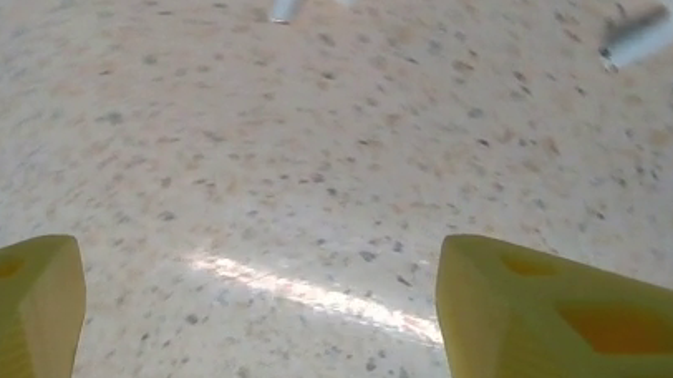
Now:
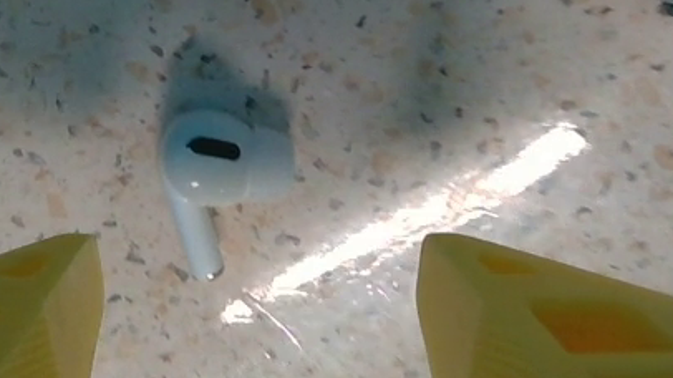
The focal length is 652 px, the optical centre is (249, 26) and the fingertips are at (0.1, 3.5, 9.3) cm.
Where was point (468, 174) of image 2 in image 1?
[440, 75]
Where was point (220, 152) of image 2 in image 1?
out of view
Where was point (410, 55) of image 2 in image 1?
out of view
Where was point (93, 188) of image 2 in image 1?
out of view
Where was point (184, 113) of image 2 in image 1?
out of view
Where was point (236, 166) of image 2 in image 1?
out of view
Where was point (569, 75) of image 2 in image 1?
[531, 60]
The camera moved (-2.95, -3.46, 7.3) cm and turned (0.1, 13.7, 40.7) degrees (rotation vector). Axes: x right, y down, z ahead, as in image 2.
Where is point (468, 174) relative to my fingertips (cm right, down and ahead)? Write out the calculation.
In image 1: (440, 75)
Lens distortion: small
With the camera's turn undone = (440, 75) rotated by (-0.1, -13.7, -40.7) degrees = (278, -5)
Shift in x = 278 - 468 = -190 px
Pixels from centre = 278 - 249 = 29 px
Depth = (focal length * move right - pixels from centre * move ahead) / shift = (652 * (-2.95) - 29 * 7.3) / (-190) = (-1923.4 - 211.7) / (-190) = -2135.1 / (-190) = 11.2 cm
Right of the camera = (x - centre x) * depth / focal length = (468 - 249) * 11.2 / 652 = 3.8 cm
Down from the camera = (y - centre y) * depth / focal length = (174 - 26) * 11.2 / 652 = 2.5 cm
Offset = (right, down, depth) - fingertips = (3.8, 2.5, 11.2) - (0.1, 3.5, 9.3) = (3.7, -1.0, 1.9) cm
Would the fingertips close on that exact spot? no
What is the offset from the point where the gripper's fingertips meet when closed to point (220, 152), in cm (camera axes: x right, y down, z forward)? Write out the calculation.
In image 1: out of view, so can't triangulate
Estimated depth: about 10.0 cm
Right of the camera = (x - centre x) * depth / focal length = (220 - 249) * 10.0 / 652 = -0.4 cm
Down from the camera = (y - centre y) * depth / focal length = (152 - 26) * 10.0 / 652 = 1.9 cm
Offset = (right, down, depth) - fingertips = (-0.4, 1.9, 10.0) - (0.1, 3.5, 9.3) = (-0.5, -1.6, 0.7) cm
Would the fingertips close on that exact spot? maybe
